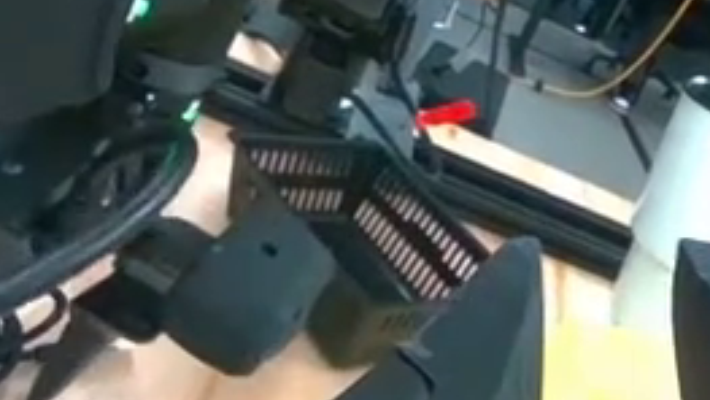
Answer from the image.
distant one of point (9, 66), point (481, 331) ... point (9, 66)
more distant of point (163, 312) / point (368, 122) ... point (368, 122)
point (527, 63) distance to camera ... 4046 mm
measured depth of point (25, 152) ... 280 mm
point (238, 298) distance from lens ... 314 mm
